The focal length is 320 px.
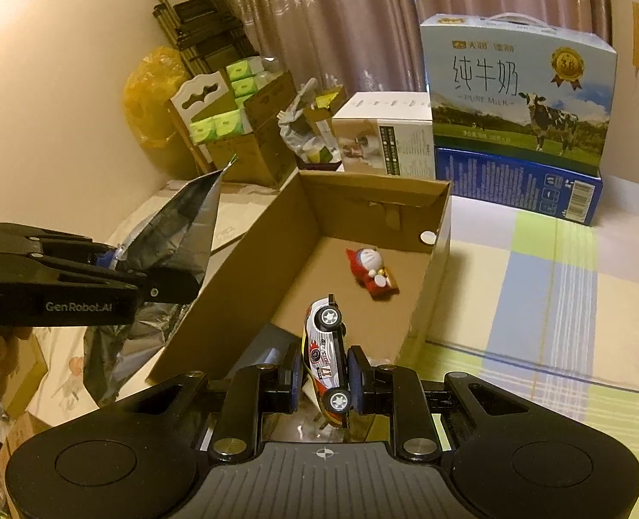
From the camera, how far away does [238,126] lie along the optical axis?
41.58 inches

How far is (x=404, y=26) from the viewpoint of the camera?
1.152m

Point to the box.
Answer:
(438, 253)

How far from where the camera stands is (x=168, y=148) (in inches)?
54.58

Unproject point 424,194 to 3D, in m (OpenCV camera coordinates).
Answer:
(0.125, -0.079, 0.371)

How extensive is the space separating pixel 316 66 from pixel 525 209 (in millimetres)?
1471

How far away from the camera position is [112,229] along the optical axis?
137.4 cm

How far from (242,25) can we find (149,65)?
2.346ft

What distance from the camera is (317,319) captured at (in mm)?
127

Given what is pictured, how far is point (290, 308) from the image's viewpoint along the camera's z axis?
44.9 centimetres

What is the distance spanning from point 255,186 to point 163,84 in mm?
655

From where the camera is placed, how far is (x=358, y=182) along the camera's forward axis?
40.7cm

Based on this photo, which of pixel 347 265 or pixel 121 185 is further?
pixel 121 185

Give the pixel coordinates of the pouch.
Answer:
[187, 231]

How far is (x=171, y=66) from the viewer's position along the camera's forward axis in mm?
1185

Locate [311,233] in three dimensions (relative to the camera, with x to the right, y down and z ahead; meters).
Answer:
(-0.012, -0.039, 0.498)

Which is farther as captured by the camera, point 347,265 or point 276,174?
point 276,174

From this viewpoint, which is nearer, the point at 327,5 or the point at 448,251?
the point at 448,251

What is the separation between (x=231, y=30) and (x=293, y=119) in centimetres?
100.9
